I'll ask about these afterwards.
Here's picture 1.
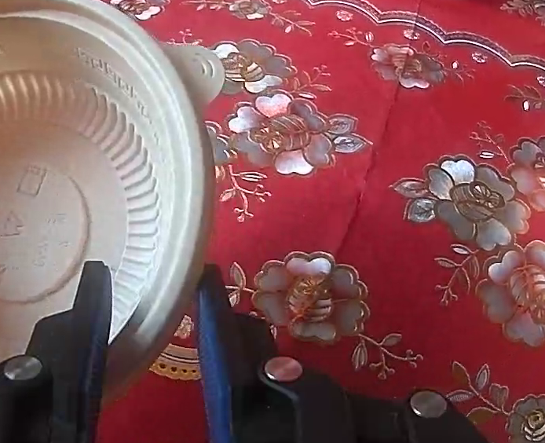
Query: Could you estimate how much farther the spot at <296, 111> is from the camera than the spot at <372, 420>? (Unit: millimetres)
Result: 192 mm
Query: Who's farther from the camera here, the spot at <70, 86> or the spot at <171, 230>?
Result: The spot at <70, 86>
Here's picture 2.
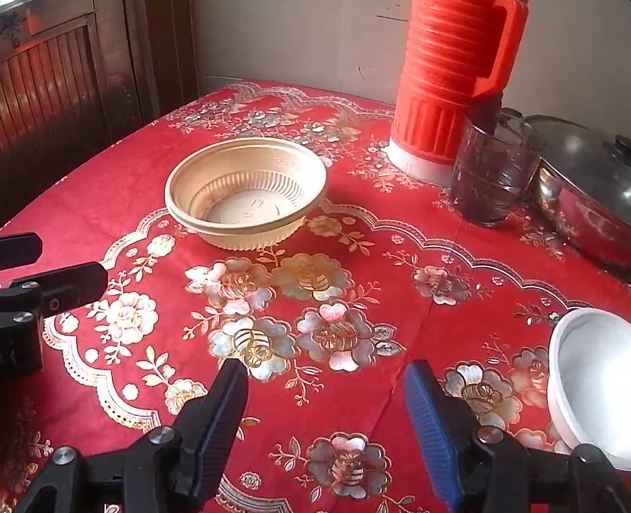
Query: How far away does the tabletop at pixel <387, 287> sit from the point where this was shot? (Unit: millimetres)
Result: 283 mm
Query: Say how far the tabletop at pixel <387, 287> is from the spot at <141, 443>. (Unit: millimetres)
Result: 236 mm
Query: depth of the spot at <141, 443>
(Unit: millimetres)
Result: 71 mm
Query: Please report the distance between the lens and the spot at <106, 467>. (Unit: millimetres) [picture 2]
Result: 65 mm
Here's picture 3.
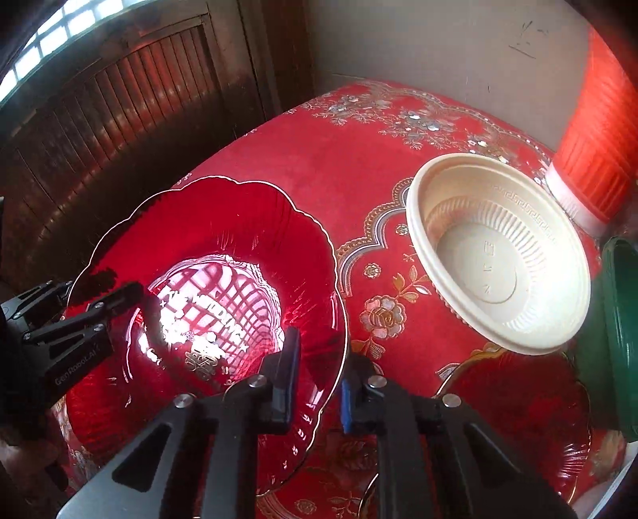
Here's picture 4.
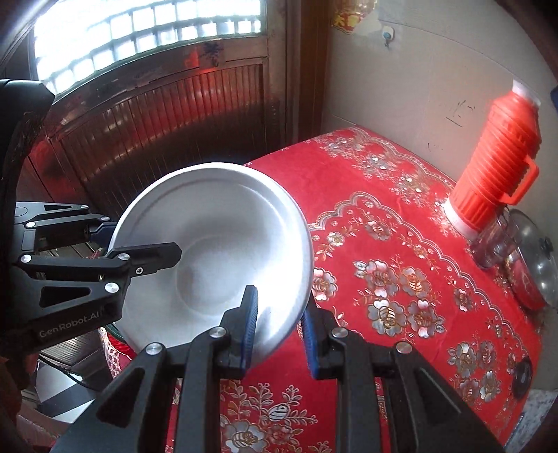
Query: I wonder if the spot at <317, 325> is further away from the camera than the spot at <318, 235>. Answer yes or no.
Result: No
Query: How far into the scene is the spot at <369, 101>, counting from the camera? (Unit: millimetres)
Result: 541 mm
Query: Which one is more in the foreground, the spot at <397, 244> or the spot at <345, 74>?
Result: The spot at <397, 244>
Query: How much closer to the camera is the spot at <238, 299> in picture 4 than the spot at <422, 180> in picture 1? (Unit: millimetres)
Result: 101 mm
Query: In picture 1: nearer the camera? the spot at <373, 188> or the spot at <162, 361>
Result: The spot at <162, 361>
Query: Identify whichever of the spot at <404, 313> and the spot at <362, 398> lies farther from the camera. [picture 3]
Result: The spot at <404, 313>
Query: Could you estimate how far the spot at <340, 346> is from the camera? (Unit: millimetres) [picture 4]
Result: 70 mm
